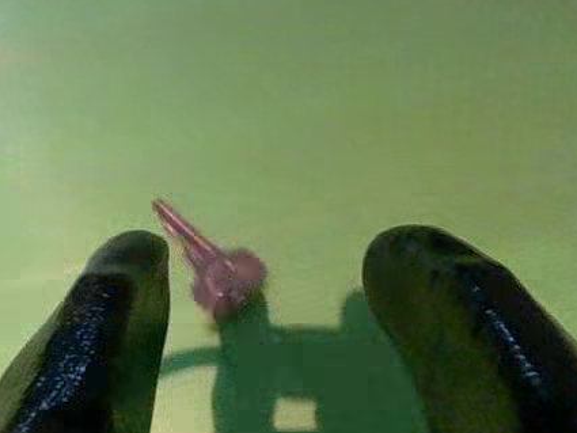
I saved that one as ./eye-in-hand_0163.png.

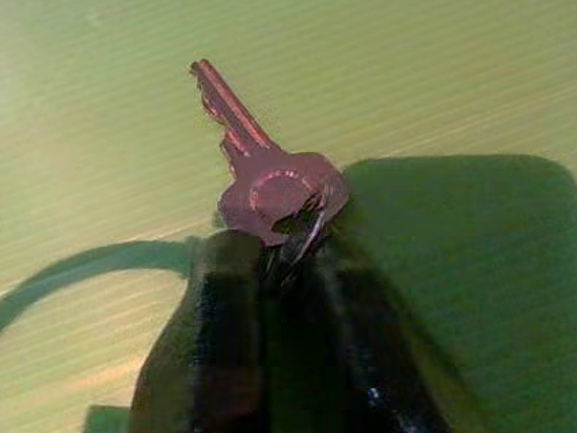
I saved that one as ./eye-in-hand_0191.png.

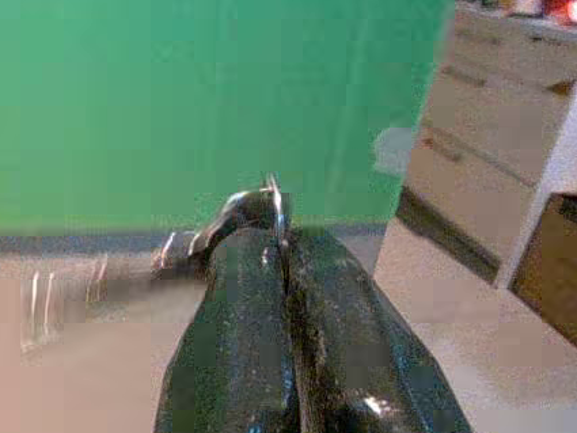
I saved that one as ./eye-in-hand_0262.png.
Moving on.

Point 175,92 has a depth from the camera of 40.2 cm.
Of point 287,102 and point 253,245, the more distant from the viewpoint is point 287,102.
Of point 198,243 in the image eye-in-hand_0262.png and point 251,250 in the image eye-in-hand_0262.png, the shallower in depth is point 251,250 in the image eye-in-hand_0262.png.
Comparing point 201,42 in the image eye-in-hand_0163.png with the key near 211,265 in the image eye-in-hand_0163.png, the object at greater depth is point 201,42 in the image eye-in-hand_0163.png.
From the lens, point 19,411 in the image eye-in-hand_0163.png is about 5.7 cm away.
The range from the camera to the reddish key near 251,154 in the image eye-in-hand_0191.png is 11.6 cm.
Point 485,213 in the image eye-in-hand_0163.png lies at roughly 18.5 cm from the camera.
